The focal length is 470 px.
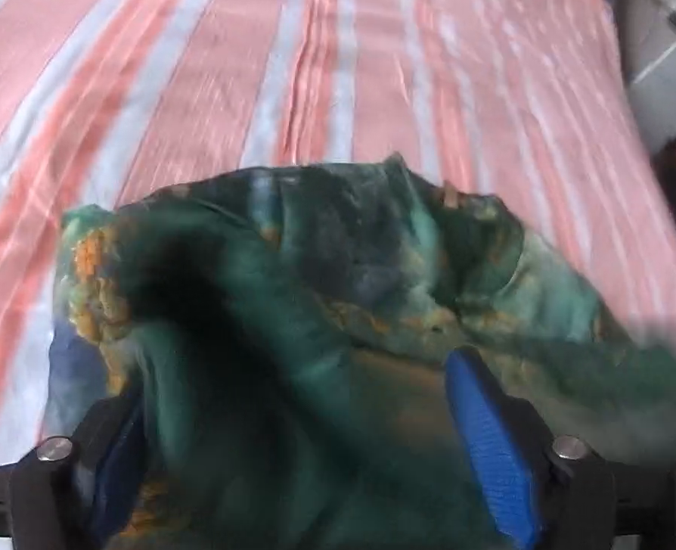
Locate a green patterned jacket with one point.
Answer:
(314, 338)

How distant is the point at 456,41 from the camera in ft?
2.216

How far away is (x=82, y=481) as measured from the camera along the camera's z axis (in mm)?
65

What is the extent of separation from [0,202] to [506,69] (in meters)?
0.770

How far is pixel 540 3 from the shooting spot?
1.068 m

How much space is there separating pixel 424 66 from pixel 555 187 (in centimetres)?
25.3

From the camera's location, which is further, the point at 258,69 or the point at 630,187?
the point at 630,187

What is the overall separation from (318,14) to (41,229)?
1.430 ft

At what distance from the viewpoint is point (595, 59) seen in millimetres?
1098

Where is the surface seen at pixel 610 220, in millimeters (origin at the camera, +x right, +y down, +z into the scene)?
(439, -78, 656)

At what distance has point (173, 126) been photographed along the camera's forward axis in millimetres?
338

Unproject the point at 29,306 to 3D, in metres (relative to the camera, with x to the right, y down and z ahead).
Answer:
(-0.182, 0.023, 0.234)

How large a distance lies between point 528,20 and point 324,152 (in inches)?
34.35

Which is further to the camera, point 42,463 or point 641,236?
point 641,236

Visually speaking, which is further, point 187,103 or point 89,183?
point 187,103

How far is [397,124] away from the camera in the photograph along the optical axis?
491 mm

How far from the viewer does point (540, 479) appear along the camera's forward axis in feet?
0.225

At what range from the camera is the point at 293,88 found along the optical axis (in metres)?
0.432
